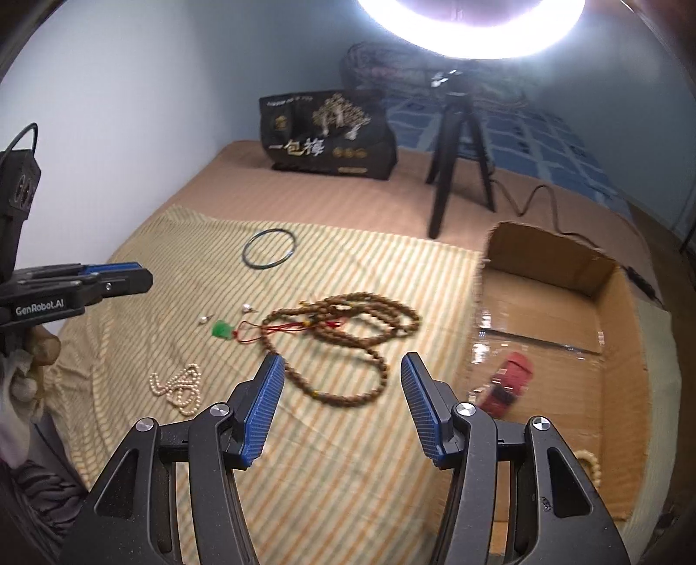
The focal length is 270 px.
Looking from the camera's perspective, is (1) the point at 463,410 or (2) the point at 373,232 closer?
(1) the point at 463,410

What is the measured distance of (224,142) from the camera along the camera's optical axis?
1.868ft

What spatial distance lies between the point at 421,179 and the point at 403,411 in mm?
352

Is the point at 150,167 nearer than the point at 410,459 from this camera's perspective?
No

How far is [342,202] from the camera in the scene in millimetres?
370

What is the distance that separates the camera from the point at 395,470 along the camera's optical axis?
0.159 meters

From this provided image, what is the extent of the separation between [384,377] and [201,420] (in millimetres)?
160

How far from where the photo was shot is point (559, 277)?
21.9 centimetres

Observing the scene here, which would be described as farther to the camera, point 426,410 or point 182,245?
point 182,245

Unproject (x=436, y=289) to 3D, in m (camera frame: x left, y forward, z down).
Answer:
(-0.093, 0.253, 0.001)

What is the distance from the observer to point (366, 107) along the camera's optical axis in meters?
0.322

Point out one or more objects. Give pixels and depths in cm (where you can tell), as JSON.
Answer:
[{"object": "red watch", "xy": [509, 381], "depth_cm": 13.1}, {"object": "cardboard box", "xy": [608, 278]}, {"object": "cream bead bracelet", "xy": [590, 463]}, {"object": "brown bead necklace", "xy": [344, 338]}]

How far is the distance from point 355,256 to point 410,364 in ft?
0.659

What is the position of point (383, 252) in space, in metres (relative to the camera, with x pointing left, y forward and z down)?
(-0.046, 0.292, -0.040)

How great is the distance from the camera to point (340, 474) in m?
0.163

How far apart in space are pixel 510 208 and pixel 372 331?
28.6 centimetres

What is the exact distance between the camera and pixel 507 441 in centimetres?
6.1

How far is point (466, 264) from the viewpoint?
26.7 cm
